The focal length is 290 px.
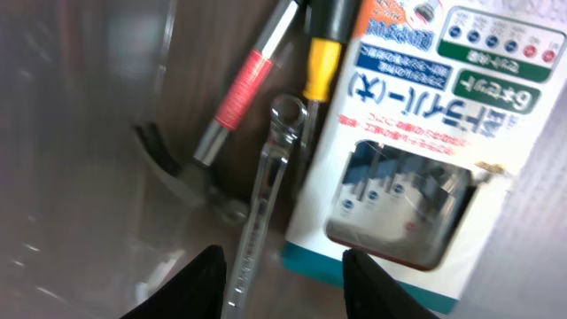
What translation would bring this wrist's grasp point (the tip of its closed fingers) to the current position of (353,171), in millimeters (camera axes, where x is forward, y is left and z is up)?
(17, -27, 29)

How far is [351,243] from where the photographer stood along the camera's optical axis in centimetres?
11.8

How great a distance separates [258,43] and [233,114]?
0.032m

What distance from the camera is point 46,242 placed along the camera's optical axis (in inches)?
6.92

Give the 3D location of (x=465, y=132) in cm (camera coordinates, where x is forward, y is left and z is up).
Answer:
(10.3, -6.5, 1.0)

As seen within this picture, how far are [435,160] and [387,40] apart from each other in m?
0.047

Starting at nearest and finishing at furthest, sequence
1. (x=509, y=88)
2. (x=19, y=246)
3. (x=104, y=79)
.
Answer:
1. (x=509, y=88)
2. (x=104, y=79)
3. (x=19, y=246)

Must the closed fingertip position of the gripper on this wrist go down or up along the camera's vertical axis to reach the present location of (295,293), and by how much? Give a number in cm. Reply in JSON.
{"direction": "down", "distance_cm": 3.8}

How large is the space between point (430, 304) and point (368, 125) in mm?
78

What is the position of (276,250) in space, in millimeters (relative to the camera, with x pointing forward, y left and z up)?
(150, 5, -47)

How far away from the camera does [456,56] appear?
0.324ft

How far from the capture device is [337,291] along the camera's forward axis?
0.150 m

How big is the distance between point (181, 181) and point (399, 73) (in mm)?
108

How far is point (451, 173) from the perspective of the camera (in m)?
0.107

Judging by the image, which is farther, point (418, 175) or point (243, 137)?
point (243, 137)

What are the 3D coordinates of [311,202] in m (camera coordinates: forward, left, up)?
(0.117, -0.010, -0.017)

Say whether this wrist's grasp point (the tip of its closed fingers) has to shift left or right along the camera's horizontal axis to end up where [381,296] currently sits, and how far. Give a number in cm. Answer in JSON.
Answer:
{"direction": "right", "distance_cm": 2.2}

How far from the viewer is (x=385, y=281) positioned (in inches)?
2.74

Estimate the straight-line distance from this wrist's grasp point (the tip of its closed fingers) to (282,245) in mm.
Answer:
55

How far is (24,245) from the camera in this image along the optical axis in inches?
7.06

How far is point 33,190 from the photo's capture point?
16.9 cm

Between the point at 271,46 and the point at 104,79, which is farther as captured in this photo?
the point at 104,79

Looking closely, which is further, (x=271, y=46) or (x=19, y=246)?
(x=19, y=246)

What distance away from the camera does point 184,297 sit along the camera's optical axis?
0.062 meters

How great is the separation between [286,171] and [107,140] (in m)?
0.099

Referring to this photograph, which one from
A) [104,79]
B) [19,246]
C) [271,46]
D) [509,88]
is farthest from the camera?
[19,246]

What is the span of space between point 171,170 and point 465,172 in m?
0.129
